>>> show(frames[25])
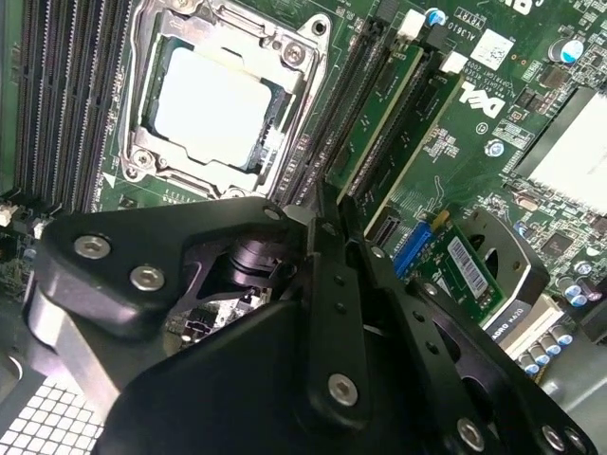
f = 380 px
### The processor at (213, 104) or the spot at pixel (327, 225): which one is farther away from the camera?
the processor at (213, 104)

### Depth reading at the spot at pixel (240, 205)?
~11.0 cm

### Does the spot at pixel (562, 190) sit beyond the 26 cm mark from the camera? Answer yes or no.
no

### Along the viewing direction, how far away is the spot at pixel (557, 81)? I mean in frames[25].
~15.4 cm

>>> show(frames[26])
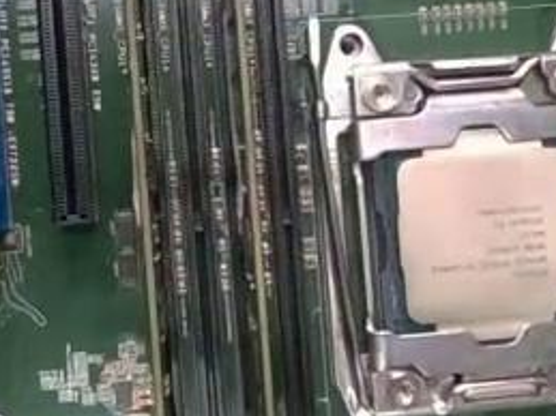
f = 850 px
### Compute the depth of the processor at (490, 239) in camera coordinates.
~20.2 cm

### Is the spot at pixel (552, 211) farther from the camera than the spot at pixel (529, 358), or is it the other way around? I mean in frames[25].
the spot at pixel (529, 358)

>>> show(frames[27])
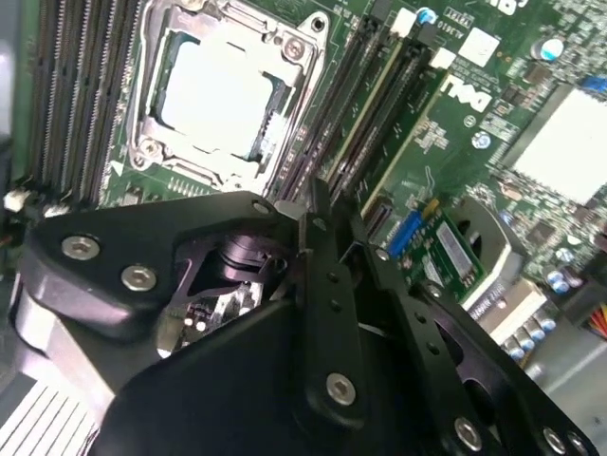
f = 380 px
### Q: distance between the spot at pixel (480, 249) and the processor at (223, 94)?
~12.7 cm

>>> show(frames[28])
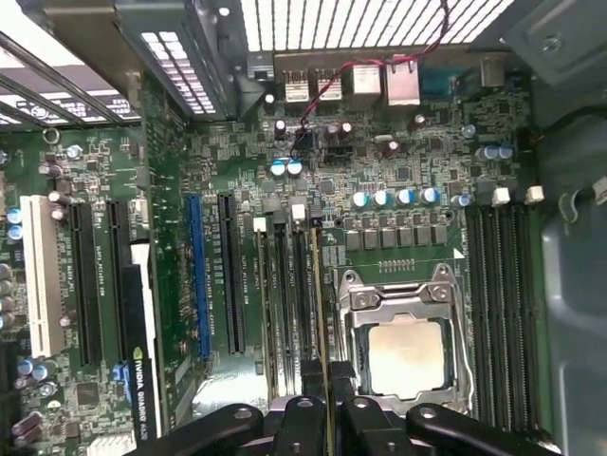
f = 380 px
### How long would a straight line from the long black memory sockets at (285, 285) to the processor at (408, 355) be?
~8.1 cm

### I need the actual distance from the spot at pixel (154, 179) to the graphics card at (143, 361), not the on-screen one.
~7.2 cm

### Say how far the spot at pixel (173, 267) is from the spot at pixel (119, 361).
~8.4 cm

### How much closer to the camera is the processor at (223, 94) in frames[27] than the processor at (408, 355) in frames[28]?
4.7 cm

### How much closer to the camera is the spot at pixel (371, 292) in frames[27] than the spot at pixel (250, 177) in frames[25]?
6.9 cm

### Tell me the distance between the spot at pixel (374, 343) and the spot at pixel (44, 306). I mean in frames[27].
~6.9 cm

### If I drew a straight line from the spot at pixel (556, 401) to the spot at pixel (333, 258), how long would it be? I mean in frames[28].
~16.0 cm

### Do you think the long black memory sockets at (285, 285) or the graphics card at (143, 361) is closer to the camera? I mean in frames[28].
the graphics card

